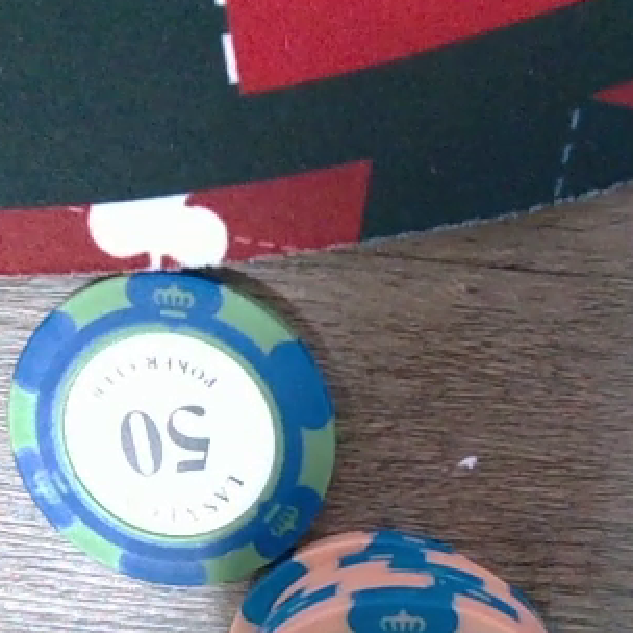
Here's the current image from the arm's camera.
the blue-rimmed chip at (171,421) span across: 0.039 m
